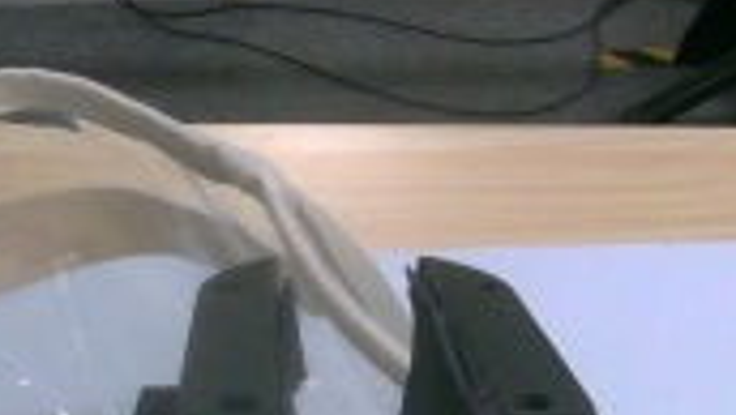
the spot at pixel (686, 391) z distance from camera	411 mm
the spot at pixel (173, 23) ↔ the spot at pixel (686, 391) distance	1332 mm
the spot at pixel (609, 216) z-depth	508 mm
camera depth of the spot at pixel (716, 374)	421 mm
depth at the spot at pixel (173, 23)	1592 mm
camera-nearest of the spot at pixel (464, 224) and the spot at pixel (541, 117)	The spot at pixel (464, 224)
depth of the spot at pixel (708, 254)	472 mm
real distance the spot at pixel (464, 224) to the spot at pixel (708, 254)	117 mm
